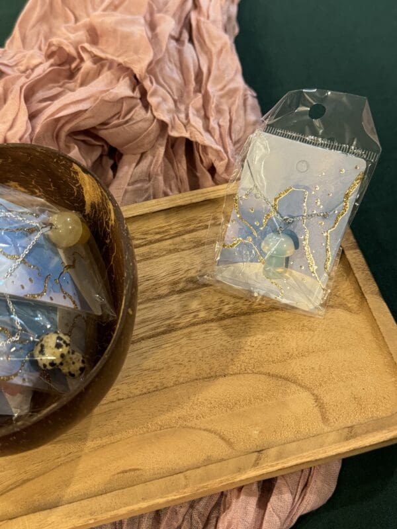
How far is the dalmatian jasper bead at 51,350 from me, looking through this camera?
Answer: approx. 28 centimetres
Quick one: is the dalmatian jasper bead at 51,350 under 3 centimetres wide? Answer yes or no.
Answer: yes
